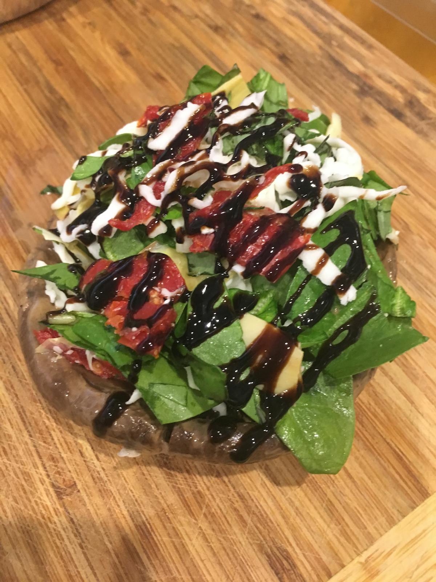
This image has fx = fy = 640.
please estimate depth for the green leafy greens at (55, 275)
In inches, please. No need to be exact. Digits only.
8
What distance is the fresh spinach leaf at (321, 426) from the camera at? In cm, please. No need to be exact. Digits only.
18
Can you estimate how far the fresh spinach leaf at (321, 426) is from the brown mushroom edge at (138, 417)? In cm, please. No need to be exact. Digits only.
5
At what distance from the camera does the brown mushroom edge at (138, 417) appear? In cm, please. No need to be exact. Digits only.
18
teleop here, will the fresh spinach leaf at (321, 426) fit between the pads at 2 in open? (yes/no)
Yes
